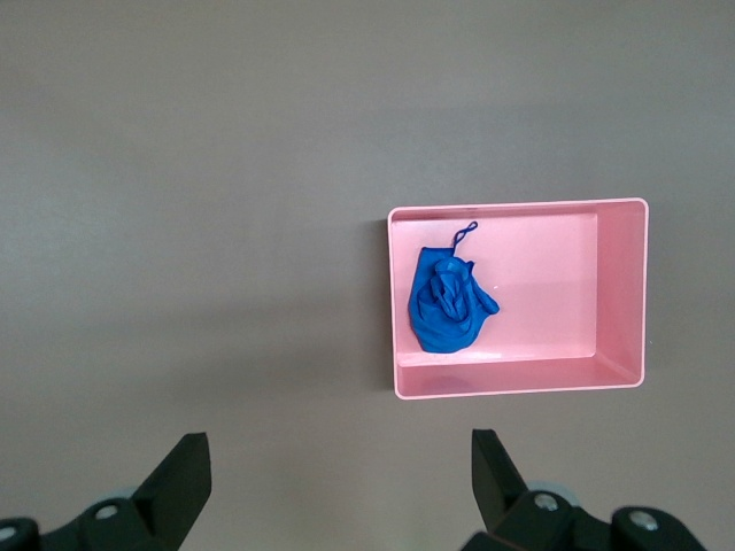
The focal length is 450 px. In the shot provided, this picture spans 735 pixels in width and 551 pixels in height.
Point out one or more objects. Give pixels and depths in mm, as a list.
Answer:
- pink bin (620, 287): 597 mm

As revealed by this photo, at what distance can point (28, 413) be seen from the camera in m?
0.66

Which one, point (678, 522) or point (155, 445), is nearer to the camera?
point (678, 522)

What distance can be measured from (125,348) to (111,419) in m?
0.11

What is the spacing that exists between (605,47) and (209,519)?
35.69 inches

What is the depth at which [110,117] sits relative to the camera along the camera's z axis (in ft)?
2.00

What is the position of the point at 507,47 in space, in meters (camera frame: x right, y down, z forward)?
(0.189, -0.318, 0.609)

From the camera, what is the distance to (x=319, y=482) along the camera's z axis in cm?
68.0

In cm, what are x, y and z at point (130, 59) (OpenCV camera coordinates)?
(-32.8, -29.9, 60.2)

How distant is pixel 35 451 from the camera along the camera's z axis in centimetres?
66.6

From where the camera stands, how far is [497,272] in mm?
645

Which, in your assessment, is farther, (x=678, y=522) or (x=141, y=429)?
(x=141, y=429)

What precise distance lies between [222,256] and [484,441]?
56.1 centimetres

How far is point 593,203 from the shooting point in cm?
56.9

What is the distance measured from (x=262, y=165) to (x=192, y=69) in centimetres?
16.0

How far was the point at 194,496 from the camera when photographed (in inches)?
5.41

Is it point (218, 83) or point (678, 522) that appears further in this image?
point (218, 83)

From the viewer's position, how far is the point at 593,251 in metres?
0.64
